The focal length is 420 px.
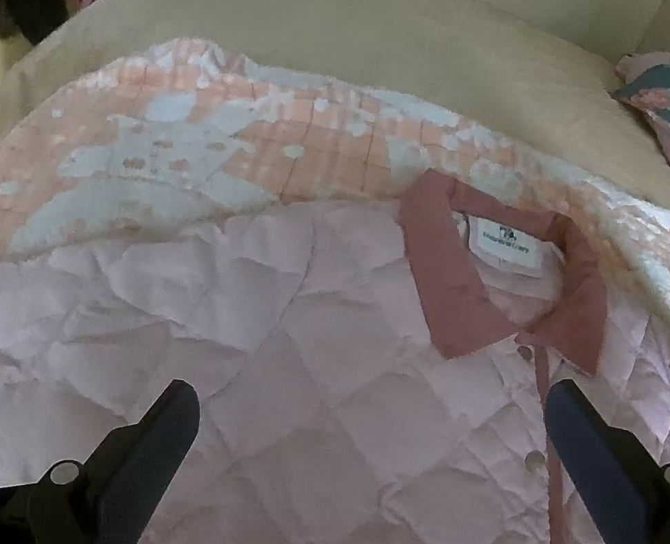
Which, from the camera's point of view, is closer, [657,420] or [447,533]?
[447,533]

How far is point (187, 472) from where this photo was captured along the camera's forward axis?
21.9cm

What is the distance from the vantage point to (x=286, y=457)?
0.791 ft

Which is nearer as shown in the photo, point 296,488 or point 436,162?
point 296,488

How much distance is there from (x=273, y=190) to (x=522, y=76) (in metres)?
0.729

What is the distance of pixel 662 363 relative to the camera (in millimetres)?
344

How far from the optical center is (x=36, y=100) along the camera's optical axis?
42.2cm

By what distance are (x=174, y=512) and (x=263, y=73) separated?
0.510 metres

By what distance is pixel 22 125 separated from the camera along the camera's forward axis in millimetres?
382

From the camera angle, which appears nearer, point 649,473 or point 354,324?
point 649,473

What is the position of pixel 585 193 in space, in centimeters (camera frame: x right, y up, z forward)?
(36.9, 11.8, 54.0)

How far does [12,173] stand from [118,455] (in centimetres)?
42.3

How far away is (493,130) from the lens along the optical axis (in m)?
0.603

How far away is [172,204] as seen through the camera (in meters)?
0.370

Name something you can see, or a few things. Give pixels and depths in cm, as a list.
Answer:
- snap placket [552,486]: 26.0 cm
- pink quilted jacket [336,486]: 23.7 cm
- bed [370,11]: 83.9 cm
- peach patterned blanket [233,134]: 45.5 cm

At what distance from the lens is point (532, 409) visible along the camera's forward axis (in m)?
0.298

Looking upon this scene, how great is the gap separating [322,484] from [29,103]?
55.8 cm

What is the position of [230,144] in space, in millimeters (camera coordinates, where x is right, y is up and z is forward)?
(-117, 140, 442)
